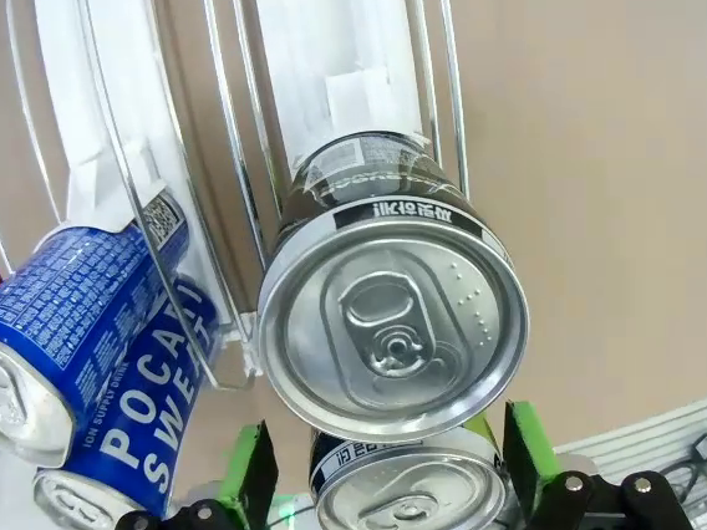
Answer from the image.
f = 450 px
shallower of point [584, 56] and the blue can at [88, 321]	the blue can at [88, 321]
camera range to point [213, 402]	28.4 centimeters
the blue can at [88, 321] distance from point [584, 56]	24.5 centimeters
